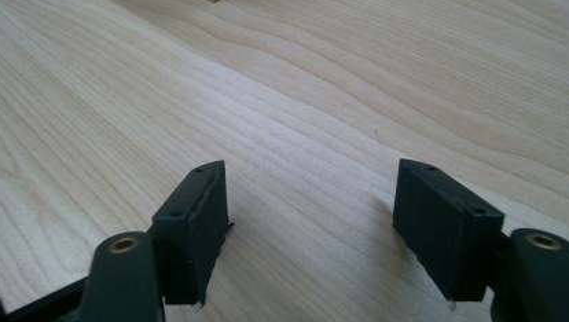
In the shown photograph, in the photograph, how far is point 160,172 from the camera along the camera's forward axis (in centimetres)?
11.7

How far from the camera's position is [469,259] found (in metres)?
0.065

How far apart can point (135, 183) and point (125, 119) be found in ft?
0.111

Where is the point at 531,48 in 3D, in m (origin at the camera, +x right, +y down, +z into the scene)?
(0.128, -0.058, 0.153)

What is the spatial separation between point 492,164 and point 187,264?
0.119 meters

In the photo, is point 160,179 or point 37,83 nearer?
point 160,179

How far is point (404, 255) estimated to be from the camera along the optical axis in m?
0.101

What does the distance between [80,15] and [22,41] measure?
3.2 cm

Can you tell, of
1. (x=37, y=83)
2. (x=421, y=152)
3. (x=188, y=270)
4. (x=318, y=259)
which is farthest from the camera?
(x=37, y=83)

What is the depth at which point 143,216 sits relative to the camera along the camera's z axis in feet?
0.354

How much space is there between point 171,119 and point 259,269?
0.245 feet

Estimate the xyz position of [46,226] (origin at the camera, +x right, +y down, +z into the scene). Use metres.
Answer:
(-0.085, 0.023, 0.106)

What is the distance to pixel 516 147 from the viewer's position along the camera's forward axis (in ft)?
0.401

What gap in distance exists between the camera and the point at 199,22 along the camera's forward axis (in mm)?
165

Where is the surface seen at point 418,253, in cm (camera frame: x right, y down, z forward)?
(3.7, 2.5, 8.1)

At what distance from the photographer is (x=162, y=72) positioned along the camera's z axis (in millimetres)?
145

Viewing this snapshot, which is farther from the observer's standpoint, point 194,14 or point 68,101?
point 194,14

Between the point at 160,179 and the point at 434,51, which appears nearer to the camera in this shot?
the point at 160,179

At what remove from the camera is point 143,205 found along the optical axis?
110mm

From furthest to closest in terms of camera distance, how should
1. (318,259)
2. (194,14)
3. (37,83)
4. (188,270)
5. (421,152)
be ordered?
(194,14) → (37,83) → (421,152) → (318,259) → (188,270)

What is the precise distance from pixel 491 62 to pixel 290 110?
10.6 cm

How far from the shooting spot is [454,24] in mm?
164

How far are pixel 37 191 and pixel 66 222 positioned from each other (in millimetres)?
20
